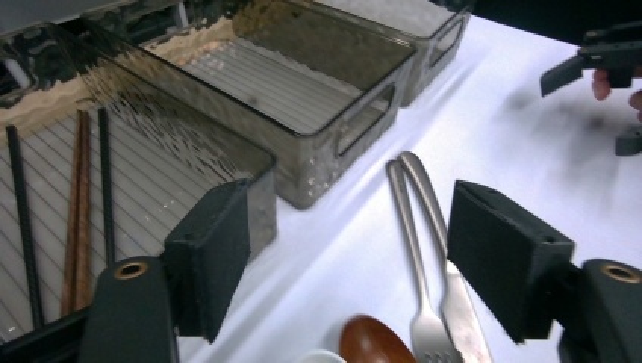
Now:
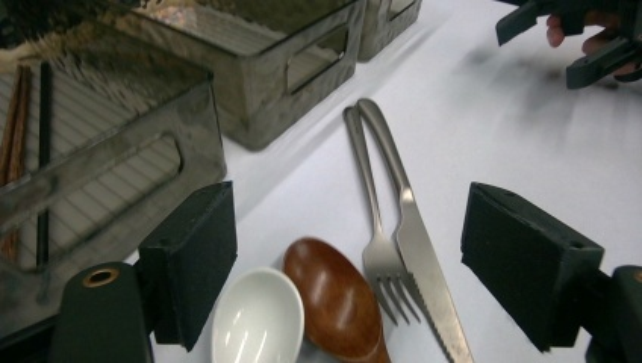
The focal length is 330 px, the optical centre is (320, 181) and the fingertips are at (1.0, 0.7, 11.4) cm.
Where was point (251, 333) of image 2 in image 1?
out of view
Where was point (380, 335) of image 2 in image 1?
out of view
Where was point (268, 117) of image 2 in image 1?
[318, 177]
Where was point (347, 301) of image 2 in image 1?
out of view
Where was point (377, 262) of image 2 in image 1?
[425, 338]
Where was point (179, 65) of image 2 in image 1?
[242, 144]
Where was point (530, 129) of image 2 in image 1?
[574, 187]
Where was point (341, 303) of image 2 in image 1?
out of view
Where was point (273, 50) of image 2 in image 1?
[329, 126]
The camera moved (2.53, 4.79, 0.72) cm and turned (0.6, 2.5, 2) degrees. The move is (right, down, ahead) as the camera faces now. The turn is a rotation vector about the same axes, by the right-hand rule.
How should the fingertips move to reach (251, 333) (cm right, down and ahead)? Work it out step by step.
In image 1: out of view, so can't triangulate
Depth by eye ≈ 16.4 cm
Right of the camera = (x - centre x) · depth / focal length = (251 - 320) · 16.4 / 330 = -3.4 cm
Down from the camera = (y - centre y) · depth / focal length = (333 - 181) · 16.4 / 330 = 7.6 cm
Offset = (right, down, depth) - fingertips = (-3.4, 7.6, 16.4) - (1.0, 0.7, 11.4) = (-4.4, 6.9, 5.0) cm
Would the fingertips close on that exact spot? no
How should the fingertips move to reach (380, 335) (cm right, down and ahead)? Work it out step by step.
In image 1: out of view, so can't triangulate
Depth by eye ≈ 16.0 cm
Right of the camera = (x - centre x) · depth / focal length = (380 - 320) · 16.0 / 330 = 2.9 cm
Down from the camera = (y - centre y) · depth / focal length = (335 - 181) · 16.0 / 330 = 7.5 cm
Offset = (right, down, depth) - fingertips = (2.9, 7.5, 16.0) - (1.0, 0.7, 11.4) = (1.9, 6.8, 4.6) cm
Would the fingertips close on that exact spot? no
